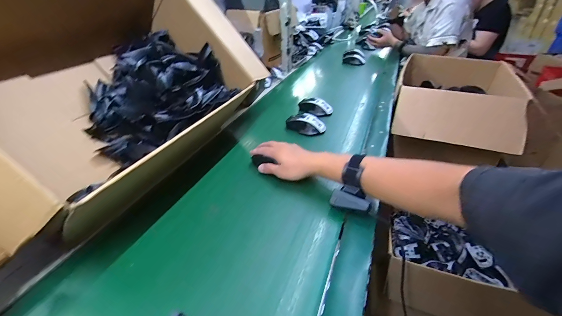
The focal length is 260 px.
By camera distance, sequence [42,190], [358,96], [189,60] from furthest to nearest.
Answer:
1. [358,96]
2. [189,60]
3. [42,190]

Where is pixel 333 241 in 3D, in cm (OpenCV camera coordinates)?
(9.0, 14.4, 45.1)

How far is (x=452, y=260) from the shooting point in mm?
840

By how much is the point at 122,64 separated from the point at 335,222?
2.025 feet

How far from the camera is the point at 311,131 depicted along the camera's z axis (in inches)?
28.48

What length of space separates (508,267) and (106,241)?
31.13 inches

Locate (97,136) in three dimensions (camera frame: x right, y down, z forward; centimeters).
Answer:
(-39.7, -4.6, 56.4)

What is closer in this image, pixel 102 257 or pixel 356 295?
pixel 356 295

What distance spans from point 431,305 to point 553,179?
72.3cm

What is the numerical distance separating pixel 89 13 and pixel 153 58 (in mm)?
180

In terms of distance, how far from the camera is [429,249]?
0.924 metres

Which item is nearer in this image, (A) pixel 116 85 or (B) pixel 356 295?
(B) pixel 356 295

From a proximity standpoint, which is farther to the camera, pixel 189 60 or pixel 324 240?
pixel 189 60

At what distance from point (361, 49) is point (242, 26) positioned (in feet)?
2.573

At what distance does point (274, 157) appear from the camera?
0.560 meters

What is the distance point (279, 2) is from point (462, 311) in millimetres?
1293

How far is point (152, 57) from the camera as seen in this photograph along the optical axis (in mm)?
654

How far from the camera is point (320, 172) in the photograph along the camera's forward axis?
50.3 centimetres

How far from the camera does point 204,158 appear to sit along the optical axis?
0.771 m

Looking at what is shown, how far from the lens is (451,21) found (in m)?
1.250

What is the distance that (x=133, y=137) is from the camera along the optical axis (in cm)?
60.1

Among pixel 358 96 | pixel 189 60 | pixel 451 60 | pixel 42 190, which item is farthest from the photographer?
pixel 358 96

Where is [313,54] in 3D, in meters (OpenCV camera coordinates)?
(0.187, -0.598, 1.513)
